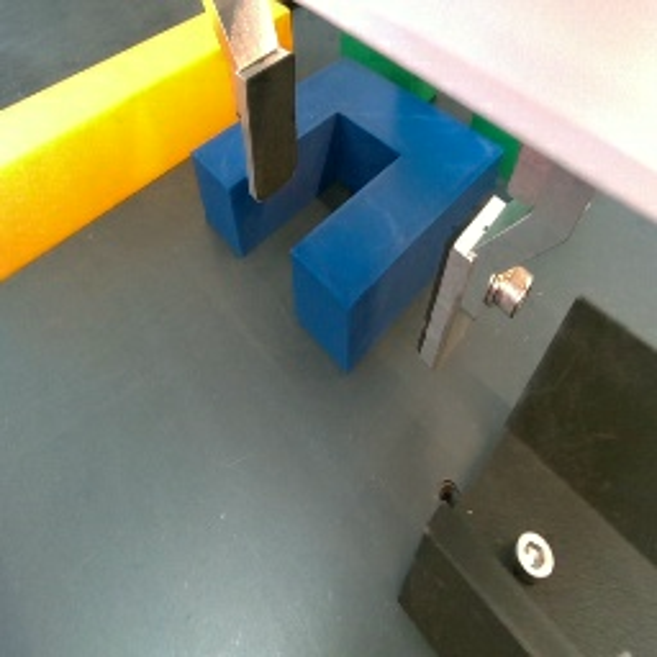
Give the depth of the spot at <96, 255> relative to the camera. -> It's 0.194 meters away.
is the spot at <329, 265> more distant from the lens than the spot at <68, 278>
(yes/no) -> no
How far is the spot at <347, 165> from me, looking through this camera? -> It's roughly 0.205 meters from the lens.
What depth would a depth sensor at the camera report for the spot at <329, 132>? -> It's 0.196 meters away.
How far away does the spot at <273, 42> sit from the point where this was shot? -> Depth: 0.154 meters.
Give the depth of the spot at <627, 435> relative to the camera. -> Approximately 0.118 meters.
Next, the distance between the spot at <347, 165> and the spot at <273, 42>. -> Looks like 0.063 meters.
